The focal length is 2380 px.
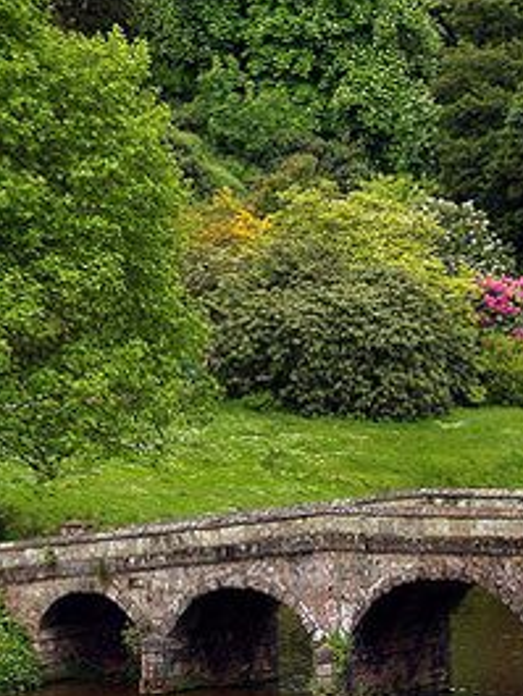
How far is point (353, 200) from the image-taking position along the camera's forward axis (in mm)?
73577

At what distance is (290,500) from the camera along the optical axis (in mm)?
57060

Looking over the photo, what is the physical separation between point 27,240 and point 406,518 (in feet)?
30.0

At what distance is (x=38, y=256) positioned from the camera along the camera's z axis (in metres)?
46.0

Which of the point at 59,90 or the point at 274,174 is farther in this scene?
the point at 274,174

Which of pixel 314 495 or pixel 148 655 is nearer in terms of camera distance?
pixel 148 655

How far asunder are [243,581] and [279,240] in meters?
26.2

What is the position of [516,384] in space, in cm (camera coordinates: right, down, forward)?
(753, 109, 7024)

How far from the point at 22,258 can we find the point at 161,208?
371 centimetres

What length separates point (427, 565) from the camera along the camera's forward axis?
140 ft

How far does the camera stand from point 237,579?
44.1 m

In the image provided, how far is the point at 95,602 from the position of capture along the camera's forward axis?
47.0 meters

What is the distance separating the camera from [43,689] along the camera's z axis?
149 feet

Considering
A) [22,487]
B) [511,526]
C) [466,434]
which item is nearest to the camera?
[511,526]

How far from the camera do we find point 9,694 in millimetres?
44526

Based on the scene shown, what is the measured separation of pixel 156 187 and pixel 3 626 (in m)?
9.19

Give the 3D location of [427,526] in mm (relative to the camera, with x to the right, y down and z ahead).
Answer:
(2977, 3211, 42850)

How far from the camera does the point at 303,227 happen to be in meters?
71.0

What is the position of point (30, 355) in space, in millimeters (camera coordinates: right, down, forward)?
(-4508, 150, 46667)

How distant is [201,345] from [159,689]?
7.97 metres

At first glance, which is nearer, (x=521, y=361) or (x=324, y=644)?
(x=324, y=644)

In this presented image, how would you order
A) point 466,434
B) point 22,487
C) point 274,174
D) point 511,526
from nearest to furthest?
point 511,526 < point 22,487 < point 466,434 < point 274,174

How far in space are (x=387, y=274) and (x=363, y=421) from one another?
4737 mm
